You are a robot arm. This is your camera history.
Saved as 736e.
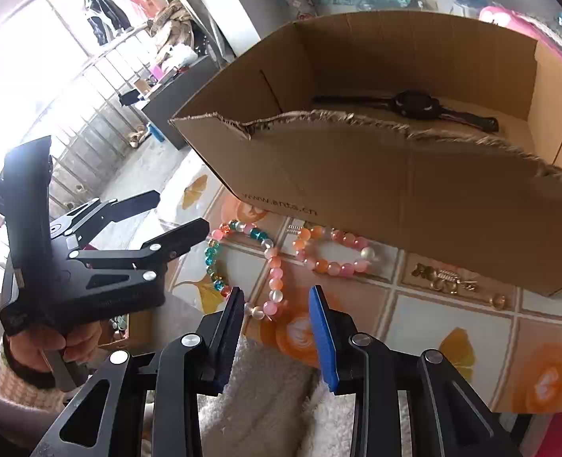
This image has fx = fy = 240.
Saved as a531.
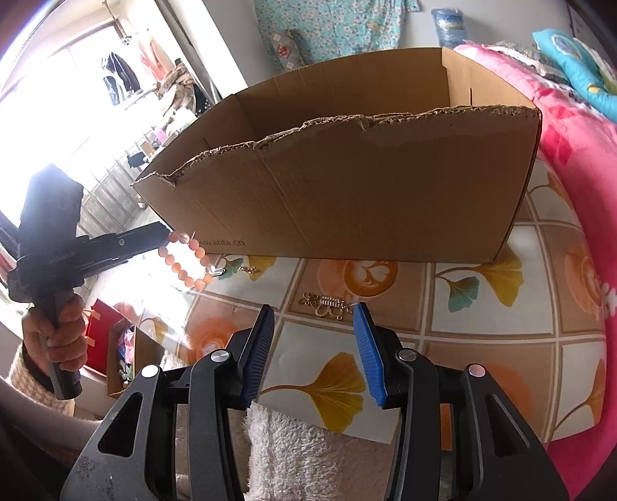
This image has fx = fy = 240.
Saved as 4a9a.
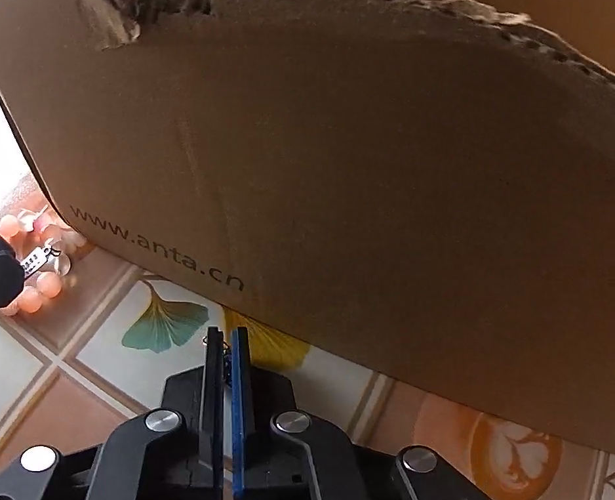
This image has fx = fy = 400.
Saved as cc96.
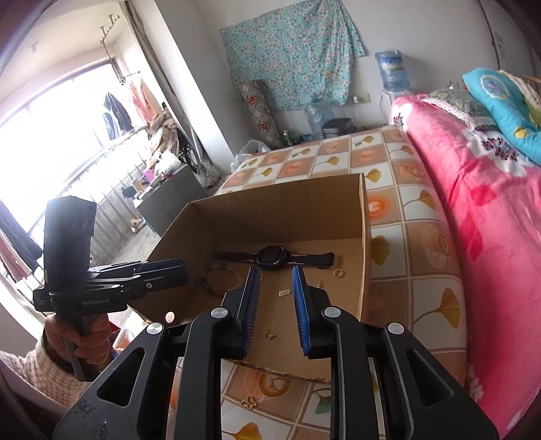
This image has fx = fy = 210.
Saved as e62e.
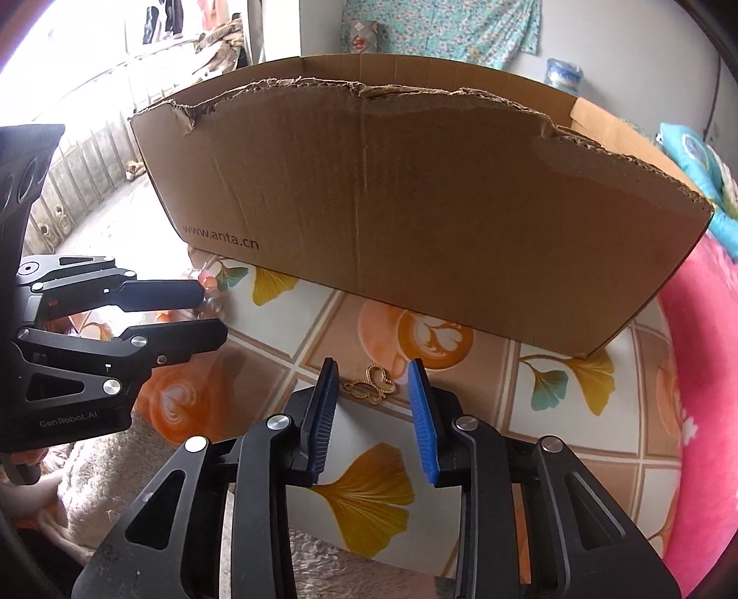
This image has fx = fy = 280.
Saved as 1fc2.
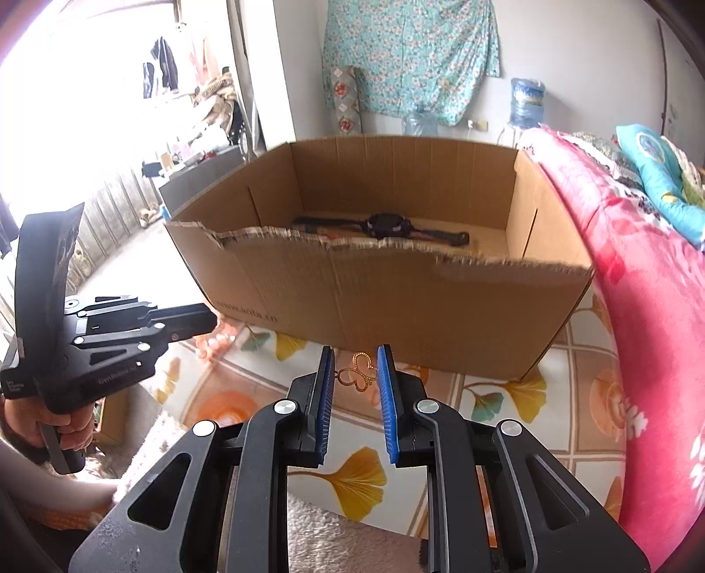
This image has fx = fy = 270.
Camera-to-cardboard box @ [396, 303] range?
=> 0.15 m
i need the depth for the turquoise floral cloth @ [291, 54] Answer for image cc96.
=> 1.43 m
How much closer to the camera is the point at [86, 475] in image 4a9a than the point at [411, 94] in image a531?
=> 0.17 m
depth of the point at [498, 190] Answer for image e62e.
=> 0.08 m
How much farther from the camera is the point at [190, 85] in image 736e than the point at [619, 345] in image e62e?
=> 1.07 m
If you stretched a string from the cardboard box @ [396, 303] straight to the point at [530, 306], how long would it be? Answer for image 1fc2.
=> 0.07 m
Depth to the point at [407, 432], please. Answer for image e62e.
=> 0.11 m
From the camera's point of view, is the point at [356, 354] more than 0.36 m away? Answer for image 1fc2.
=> no
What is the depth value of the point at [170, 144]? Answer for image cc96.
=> 1.71 m
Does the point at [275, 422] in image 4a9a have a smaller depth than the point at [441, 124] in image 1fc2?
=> yes
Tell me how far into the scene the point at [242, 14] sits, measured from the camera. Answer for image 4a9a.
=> 0.05 m
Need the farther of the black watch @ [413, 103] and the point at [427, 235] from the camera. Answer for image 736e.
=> the black watch @ [413, 103]
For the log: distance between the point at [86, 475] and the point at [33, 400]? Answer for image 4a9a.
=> 0.07 m
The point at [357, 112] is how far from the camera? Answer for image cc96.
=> 1.67 m
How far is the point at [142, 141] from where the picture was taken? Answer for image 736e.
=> 1.89 m
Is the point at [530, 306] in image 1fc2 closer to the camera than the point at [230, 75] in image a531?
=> yes
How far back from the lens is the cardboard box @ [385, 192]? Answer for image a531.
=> 0.11 m
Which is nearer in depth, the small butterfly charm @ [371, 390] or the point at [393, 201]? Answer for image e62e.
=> the point at [393, 201]
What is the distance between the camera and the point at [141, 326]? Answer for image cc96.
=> 0.31 m
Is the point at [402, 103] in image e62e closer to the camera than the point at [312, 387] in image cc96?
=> yes
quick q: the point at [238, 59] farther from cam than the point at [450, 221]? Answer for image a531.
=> yes
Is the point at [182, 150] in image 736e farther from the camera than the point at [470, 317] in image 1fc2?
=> yes
